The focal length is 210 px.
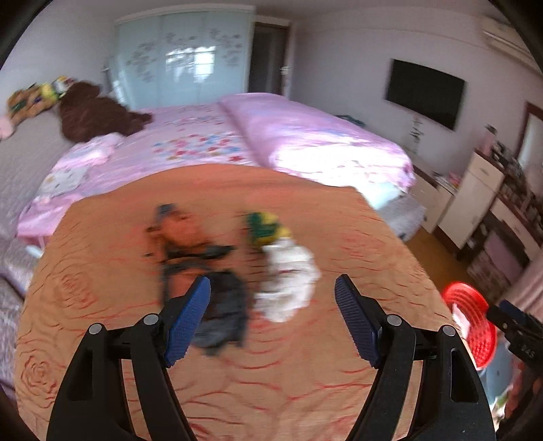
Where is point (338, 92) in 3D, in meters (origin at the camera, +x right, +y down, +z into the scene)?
(0.971, -1.944, 2.494)

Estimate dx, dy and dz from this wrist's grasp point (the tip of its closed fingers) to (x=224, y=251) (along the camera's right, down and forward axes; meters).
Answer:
(-0.050, -0.007, 0.092)

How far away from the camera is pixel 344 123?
1.16 metres

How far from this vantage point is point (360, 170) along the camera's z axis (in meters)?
0.80

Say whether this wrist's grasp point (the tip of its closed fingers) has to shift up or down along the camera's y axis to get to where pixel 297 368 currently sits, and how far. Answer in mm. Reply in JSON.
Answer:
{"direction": "down", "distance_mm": 95}

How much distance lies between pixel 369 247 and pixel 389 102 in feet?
7.75

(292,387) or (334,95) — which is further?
(334,95)

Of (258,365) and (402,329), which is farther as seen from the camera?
(258,365)

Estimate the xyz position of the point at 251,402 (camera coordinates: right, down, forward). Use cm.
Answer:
(-1.7, 14.8, 12.9)

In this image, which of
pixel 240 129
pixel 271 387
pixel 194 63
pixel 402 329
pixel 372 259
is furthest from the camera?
pixel 194 63

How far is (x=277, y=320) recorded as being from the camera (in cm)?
18.6

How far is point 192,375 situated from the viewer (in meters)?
0.14

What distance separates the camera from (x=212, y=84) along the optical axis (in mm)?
2780

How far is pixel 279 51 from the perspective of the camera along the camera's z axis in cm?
280.2

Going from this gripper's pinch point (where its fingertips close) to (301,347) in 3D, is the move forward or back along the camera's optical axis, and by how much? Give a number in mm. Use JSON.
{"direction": "forward", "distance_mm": 44}

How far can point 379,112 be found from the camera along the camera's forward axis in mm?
1963

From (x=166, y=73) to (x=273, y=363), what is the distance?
148.37 inches

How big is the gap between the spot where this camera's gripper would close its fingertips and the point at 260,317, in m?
0.09

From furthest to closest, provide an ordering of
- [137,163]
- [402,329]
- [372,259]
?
1. [137,163]
2. [372,259]
3. [402,329]

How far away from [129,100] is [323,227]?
12.348 feet

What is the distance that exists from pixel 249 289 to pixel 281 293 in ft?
0.15

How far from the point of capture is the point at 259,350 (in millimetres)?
169

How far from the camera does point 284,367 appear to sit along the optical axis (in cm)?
15.8

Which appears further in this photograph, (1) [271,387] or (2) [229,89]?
(2) [229,89]

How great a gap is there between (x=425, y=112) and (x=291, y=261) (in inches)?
85.74

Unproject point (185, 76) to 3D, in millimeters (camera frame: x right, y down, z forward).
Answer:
(-1386, -2413, 2528)

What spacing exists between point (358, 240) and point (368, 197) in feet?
2.16
